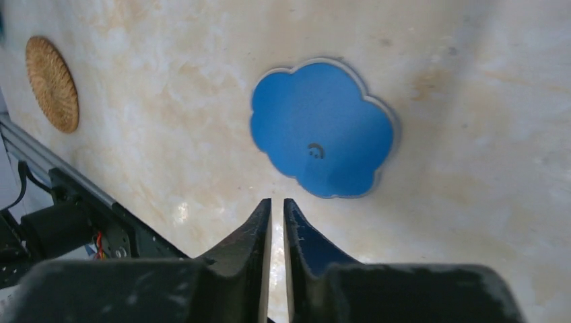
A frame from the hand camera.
Which one's nearer, the tan disc or the blue flower-shaped coaster?
blue flower-shaped coaster
Judging by the image, how wide do you think the blue flower-shaped coaster is in cm?
8.5
